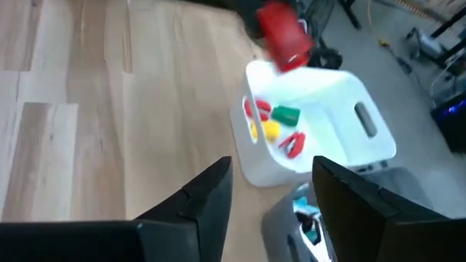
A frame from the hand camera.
how much further forward from the jaw tips to the white bin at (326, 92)
1) 66.6 centimeters 2) 44.1 centimeters 3) 29.2 centimeters
Answer: 3
Where's the white bin relative to the claw, left or right?
1) left 2) right
Answer: 2
